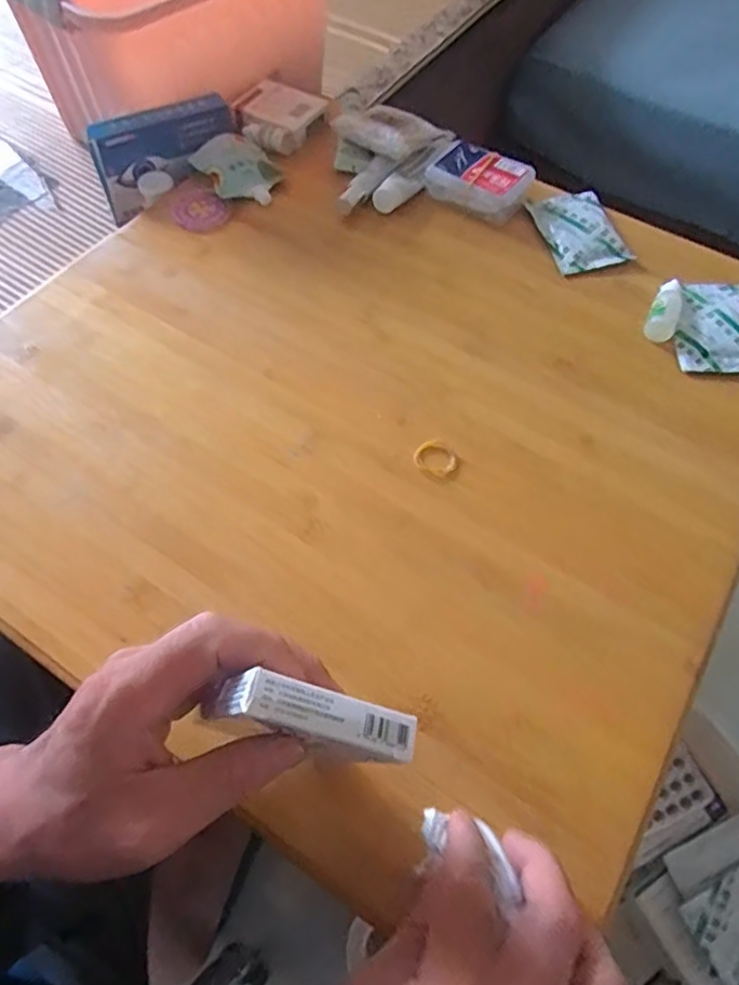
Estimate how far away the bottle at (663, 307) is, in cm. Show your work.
Endpoints: (676, 279), (654, 343)
True span: about 5.5 cm
Span in the image = sqrt((676 - 654)^2 + (343 - 279)^2) = 68 px
Focal length: about 620 px
Distance = focal length * true span / span in the image = 620 * 5.5 / 68 = 50.1 cm
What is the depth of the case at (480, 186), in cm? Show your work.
Endpoints: (431, 163), (524, 200)
True span: about 9.3 cm
Span in the image = sqrt((524 - 431)^2 + (200 - 163)^2) = 100 px
Distance = focal length * true span / span in the image = 620 * 9.3 / 100 = 57.7 cm
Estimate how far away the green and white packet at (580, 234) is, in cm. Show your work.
Endpoints: (560, 193), (601, 270)
True span: about 7.9 cm
Span in the image = sqrt((601 - 560)^2 + (270 - 193)^2) = 87 px
Distance = focal length * true span / span in the image = 620 * 7.9 / 87 = 56.3 cm
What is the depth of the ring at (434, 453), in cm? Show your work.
Endpoints: (419, 444), (452, 475)
True span: about 3.1 cm
Span in the image = sqrt((452 - 419)^2 + (475 - 444)^2) = 45 px
Distance = focal length * true span / span in the image = 620 * 3.1 / 45 = 42.7 cm
